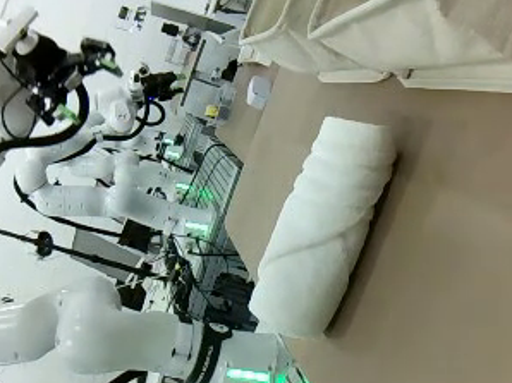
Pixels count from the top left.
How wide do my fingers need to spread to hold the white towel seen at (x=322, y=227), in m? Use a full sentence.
The true width of the white towel seen at (x=322, y=227) is 0.08 meters.
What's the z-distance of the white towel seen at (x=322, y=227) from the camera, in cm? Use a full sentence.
Measured from the camera, the white towel seen at (x=322, y=227) is 56 centimeters away.
